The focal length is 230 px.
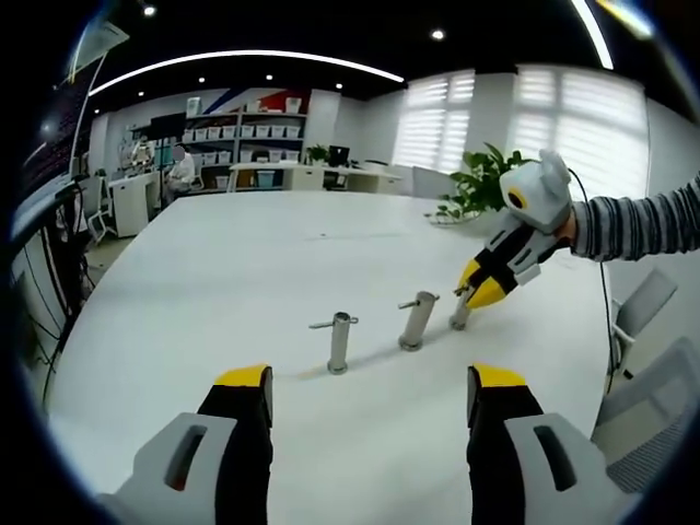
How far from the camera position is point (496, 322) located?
11.89 inches

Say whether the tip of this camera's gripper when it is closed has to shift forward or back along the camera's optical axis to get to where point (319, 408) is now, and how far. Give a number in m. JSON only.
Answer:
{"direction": "forward", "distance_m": 0.046}

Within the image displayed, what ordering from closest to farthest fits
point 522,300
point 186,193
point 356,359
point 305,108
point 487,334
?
point 356,359 < point 487,334 < point 522,300 < point 186,193 < point 305,108

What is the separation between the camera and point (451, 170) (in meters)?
2.91

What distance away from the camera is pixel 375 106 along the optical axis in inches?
170.78

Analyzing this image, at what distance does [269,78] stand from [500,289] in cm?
577.4

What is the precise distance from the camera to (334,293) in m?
0.32

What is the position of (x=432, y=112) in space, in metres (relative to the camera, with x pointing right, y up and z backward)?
(1.094, 2.497, -3.001)

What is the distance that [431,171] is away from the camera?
139.3cm

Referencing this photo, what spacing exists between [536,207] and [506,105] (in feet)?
9.89

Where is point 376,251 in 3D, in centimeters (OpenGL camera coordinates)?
(2.6, 3.4, -47.5)

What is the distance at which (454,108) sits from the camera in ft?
8.64

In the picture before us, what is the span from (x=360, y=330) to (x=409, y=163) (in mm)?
3937

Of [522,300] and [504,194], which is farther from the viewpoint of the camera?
[522,300]

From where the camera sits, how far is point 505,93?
1.85 metres

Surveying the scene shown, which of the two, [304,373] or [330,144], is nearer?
[304,373]

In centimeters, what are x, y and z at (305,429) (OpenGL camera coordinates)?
(-4.5, -12.3, -14.1)

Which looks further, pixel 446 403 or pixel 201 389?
pixel 446 403

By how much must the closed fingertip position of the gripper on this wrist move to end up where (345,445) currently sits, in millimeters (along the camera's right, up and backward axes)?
(-18, -73, -18)

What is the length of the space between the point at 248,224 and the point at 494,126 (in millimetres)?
2982

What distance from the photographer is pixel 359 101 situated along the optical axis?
4499mm

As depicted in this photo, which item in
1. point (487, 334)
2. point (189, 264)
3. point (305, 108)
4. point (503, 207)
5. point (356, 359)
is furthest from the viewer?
point (305, 108)

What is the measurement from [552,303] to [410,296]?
34.8cm

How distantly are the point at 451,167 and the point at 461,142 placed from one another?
40.6 centimetres

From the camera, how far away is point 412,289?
0.36m

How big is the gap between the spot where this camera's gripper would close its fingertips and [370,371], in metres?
0.10

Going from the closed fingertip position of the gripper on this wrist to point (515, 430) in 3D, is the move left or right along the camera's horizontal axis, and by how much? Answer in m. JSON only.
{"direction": "right", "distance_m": 0.045}
